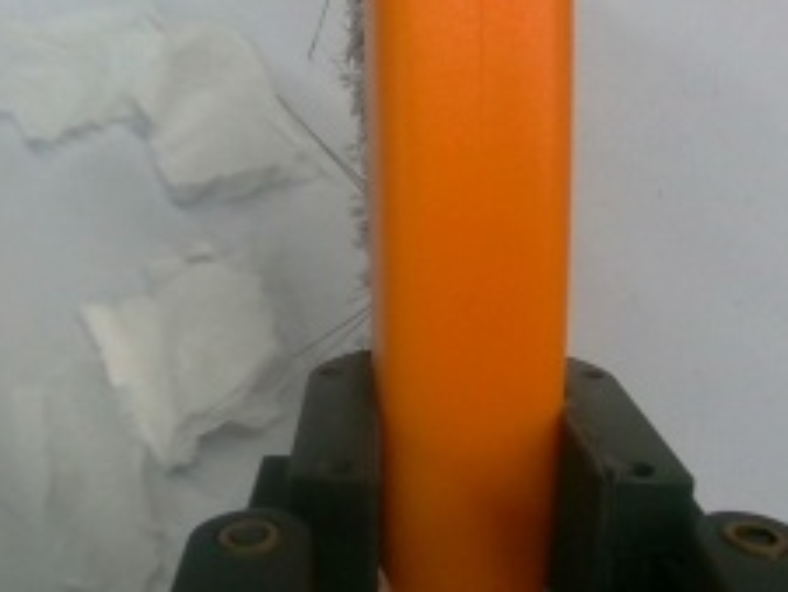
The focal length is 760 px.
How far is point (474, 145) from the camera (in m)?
0.081
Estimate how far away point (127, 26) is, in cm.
20.6
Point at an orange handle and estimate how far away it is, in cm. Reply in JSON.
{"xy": [467, 15], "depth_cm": 7.8}
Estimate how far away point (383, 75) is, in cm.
8.1
